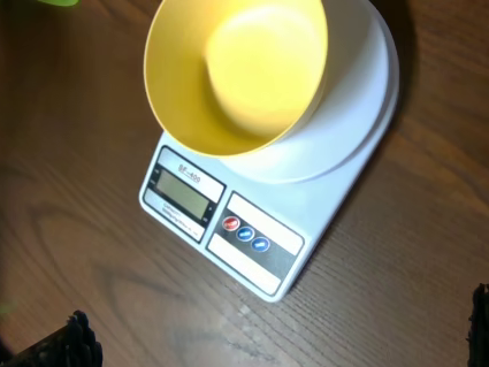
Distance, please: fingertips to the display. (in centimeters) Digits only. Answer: 23.1
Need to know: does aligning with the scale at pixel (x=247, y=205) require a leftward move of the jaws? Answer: Yes.
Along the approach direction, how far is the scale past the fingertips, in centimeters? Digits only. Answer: 18.3
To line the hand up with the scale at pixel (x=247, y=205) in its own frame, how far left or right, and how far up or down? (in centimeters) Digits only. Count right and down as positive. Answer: (-1.9, 4.5)
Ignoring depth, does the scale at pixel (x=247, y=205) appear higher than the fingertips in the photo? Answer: Yes.
